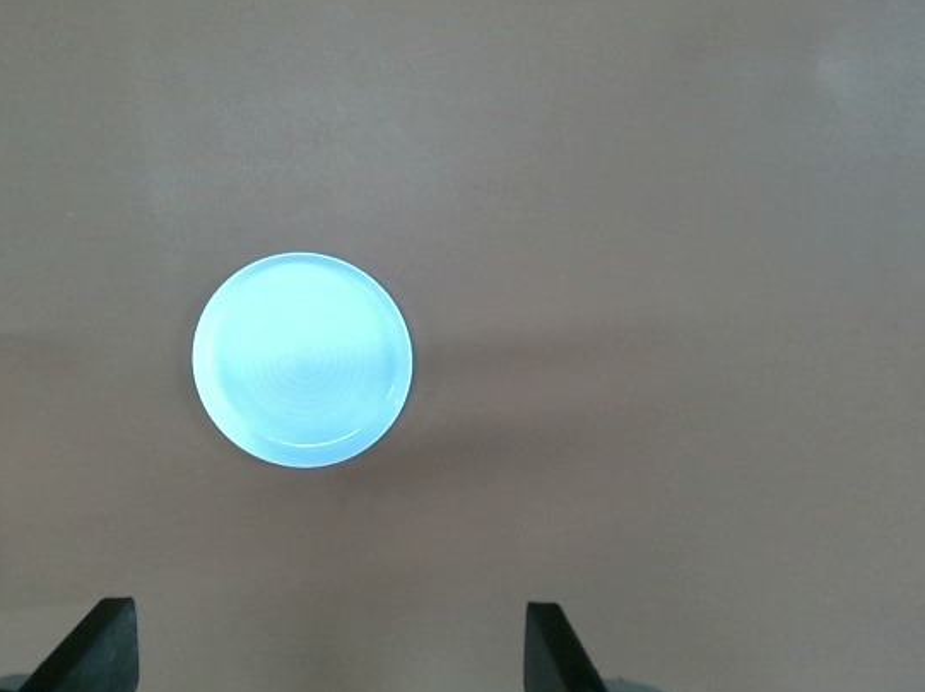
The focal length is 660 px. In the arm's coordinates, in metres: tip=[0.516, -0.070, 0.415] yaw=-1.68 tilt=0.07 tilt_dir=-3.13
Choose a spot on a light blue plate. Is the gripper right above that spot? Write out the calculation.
Light blue plate: at (300, 347)
Going straight down, the gripper lands at: (360, 356)
Offset right in the picture ~ -0.052 m
Offset up in the picture ~ 0.008 m
Picture right, in the arm's axes = (cos(yaw), sin(yaw)) = (cos(-1.68), sin(-1.68)) = (-0.109, -0.994)
Picture up, in the arm's axes = (-sin(yaw), cos(yaw)) = (0.994, -0.109)
Move = offset right * picture right + offset up * picture up = -0.052 * (-0.109, -0.994) + 0.008 * (0.994, -0.109) = (0.014, 0.051) m
Goal = tip + move = (0.516, -0.070) + (0.014, 0.051) = (0.530, -0.019) m
Length of the move = sqrt(0.014**2 + 0.051**2) = 0.053 m
Lined up (within 0.02 m)? 0.053 >= 0.02, so no
